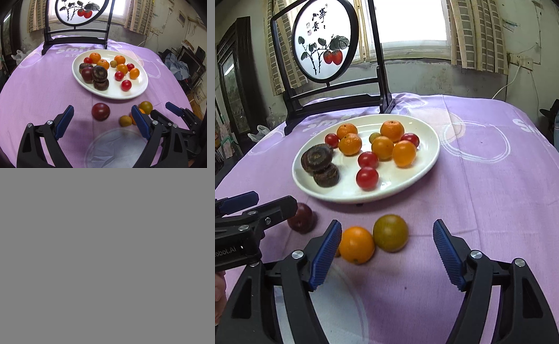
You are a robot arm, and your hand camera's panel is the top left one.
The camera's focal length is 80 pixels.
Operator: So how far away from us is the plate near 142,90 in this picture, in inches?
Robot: 7.6 inches
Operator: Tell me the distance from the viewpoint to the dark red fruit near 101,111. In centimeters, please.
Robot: 15.0 centimeters
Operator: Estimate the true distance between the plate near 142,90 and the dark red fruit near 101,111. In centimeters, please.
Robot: 12.4 centimeters
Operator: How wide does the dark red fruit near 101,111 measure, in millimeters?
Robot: 39 millimeters
